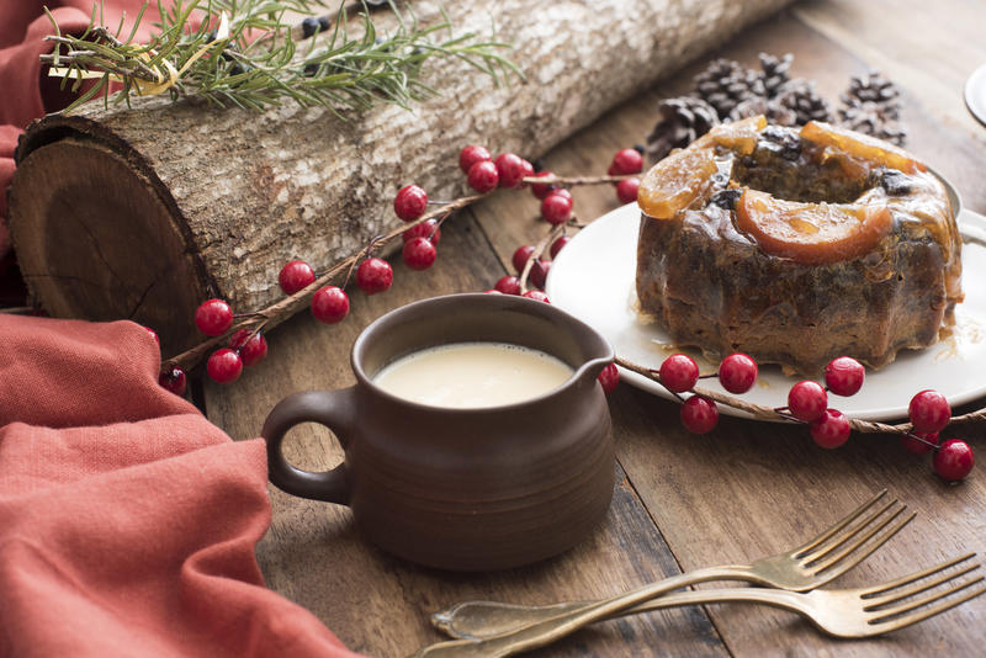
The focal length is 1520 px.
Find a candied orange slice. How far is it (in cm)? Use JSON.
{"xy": [811, 227], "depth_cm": 58.5}
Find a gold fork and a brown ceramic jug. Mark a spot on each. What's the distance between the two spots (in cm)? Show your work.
Gold fork: at (764, 571), depth ≈ 53.0 cm
Brown ceramic jug: at (464, 451), depth ≈ 50.9 cm
Difference in the image plane ≈ 11.3 cm
Depth difference = 53.0 - 50.9 = 2.1 cm
Straight-line distance = sqrt(difference in the image plane^2 + depth difference^2) = sqrt(11.3^2 + 2.1^2) = 11.5 cm
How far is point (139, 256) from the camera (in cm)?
63.6
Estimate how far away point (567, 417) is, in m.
0.516
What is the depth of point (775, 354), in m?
0.613
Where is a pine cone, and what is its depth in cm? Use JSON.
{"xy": [679, 125], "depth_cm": 80.7}
